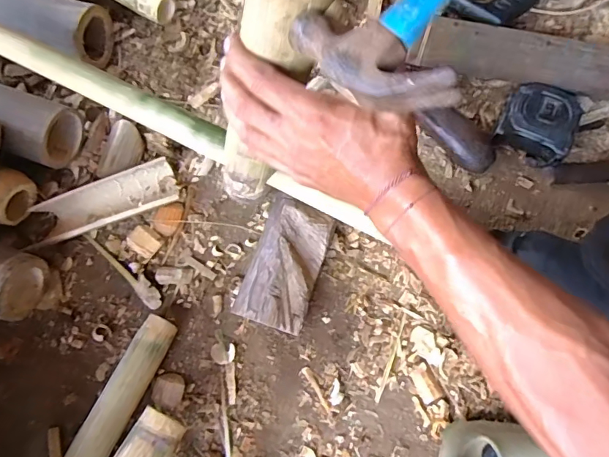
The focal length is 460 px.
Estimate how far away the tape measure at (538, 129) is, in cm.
54.9
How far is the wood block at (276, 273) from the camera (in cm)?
49.3
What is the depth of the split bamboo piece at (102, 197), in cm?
52.5
